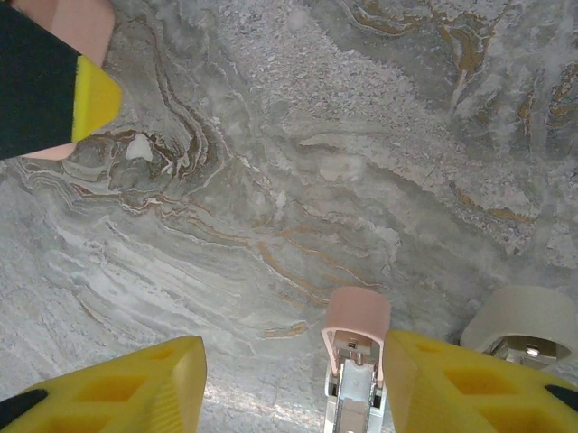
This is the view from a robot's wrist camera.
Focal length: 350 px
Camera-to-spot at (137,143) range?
23.0cm, roughly.
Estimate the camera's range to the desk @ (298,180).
Estimated at 19.5cm.
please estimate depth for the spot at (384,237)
17.9cm from the camera.
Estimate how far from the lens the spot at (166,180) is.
I'd estimate 22.1cm.
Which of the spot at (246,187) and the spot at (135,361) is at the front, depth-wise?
I'd say the spot at (135,361).
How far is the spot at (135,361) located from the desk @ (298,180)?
I'd say 13.6cm.
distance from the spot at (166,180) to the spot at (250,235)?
It's about 6.8cm.
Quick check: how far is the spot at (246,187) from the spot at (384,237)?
Approximately 8.2cm.
